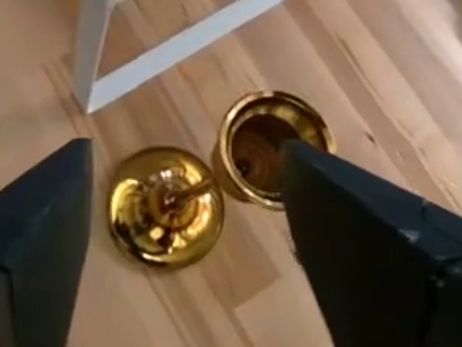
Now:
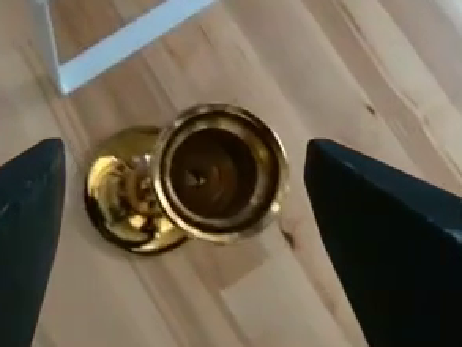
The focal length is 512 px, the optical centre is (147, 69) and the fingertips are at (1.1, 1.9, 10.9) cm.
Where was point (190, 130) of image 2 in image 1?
[242, 117]
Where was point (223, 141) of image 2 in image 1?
[267, 131]
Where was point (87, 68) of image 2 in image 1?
[112, 89]
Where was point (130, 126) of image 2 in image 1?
[148, 146]
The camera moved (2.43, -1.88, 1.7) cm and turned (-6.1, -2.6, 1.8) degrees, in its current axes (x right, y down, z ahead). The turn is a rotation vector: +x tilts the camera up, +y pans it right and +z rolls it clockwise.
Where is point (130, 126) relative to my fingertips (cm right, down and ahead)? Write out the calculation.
Same point in image 1: (148, 146)
Lens distortion: small
With the camera's turn undone = (148, 146) rotated by (6.1, 2.6, -1.8) degrees = (173, 91)
Parallax in x = 173 - 130 = 43 px
Pixels from centre = 173 - 147 = 26 px
Depth = (focal length * move right - pixels from centre * move ahead) / parallax = (512 * 2.43 - 26 * 1.7) / 43 = (1244.16 - 44.2) / 43 = 1199.96 / 43 = 27.9 cm
Right of the camera = (x - centre x) * depth / focal length = (130 - 147) * 27.9 / 512 = -0.9 cm
Down from the camera = (y - centre y) * depth / focal length = (126 - 69) * 27.9 / 512 = 3.1 cm
Offset = (right, down, depth) - fingertips = (-0.9, 3.1, 27.9) - (1.1, 1.9, 10.9) = (-2.0, 1.2, 17.0) cm
Is that point where the fingertips would close? no
